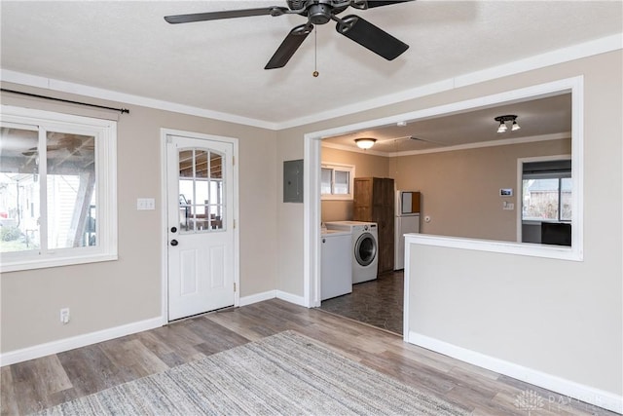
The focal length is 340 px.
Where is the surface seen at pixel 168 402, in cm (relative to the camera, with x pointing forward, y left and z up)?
(230, 97, -132)

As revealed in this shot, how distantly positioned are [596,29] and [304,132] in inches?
116

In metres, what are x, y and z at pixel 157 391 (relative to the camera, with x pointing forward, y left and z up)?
(2.43, 1.11, -1.32)

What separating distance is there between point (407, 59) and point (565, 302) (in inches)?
82.6

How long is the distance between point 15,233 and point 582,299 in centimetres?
447

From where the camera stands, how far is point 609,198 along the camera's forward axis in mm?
2225

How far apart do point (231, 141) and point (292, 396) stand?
3.00 m

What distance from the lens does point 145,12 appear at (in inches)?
76.2

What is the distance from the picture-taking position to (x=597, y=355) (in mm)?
2270

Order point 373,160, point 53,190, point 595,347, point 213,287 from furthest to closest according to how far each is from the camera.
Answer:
1. point 373,160
2. point 213,287
3. point 53,190
4. point 595,347

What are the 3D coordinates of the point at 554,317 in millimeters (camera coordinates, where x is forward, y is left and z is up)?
(2445, -1754, -787)

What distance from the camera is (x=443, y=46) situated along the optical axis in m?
2.36

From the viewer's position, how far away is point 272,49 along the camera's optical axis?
240 centimetres

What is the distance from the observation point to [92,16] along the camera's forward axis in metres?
1.98

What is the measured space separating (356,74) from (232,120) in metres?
1.96

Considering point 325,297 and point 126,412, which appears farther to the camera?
point 325,297

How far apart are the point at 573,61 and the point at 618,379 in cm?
214

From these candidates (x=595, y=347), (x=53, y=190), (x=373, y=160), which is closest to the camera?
(x=595, y=347)

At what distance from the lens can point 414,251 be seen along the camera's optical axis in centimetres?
328

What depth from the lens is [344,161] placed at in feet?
20.7

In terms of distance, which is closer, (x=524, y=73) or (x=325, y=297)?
(x=524, y=73)

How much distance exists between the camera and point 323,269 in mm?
4664

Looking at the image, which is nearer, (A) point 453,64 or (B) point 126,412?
(B) point 126,412
